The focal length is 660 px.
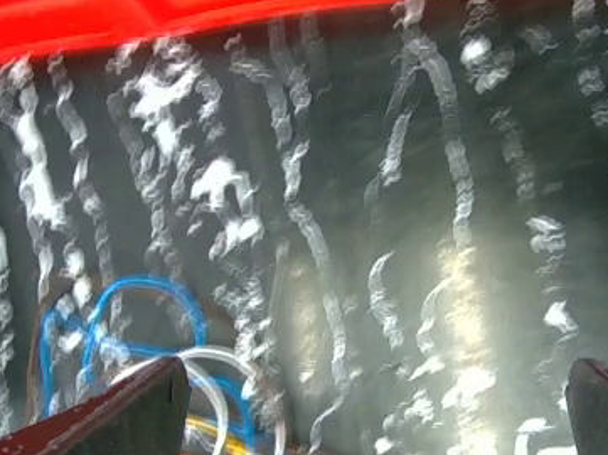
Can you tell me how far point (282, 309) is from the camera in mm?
312

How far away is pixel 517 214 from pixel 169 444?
16.2 cm

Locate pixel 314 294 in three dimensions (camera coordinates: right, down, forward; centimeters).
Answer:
(0.5, 3.1, 30.1)

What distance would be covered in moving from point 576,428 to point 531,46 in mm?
151

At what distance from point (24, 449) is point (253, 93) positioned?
0.750ft

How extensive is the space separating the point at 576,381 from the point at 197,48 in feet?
0.791

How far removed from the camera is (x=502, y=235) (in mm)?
249

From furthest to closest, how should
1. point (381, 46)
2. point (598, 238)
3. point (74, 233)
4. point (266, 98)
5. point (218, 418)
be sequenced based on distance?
point (74, 233) > point (218, 418) > point (266, 98) > point (381, 46) > point (598, 238)

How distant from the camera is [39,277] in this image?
0.405 m

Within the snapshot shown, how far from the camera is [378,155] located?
0.900 feet

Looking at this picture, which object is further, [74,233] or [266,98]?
[74,233]

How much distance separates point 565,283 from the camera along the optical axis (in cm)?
23.8

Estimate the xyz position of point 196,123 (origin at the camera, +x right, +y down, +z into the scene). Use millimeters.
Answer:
(-50, -48, 325)

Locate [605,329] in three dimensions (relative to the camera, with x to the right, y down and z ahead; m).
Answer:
(0.112, 0.038, 0.232)

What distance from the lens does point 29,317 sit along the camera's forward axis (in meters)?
0.417

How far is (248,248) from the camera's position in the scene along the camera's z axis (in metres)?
0.318

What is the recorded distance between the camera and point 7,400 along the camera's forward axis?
443 millimetres

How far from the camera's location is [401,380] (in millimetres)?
282

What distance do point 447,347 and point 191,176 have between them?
14.9 centimetres

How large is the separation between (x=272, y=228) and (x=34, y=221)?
0.547 ft

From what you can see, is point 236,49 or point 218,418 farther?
point 218,418

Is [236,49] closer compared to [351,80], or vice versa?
[351,80]

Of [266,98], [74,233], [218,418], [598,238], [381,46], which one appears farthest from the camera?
[74,233]
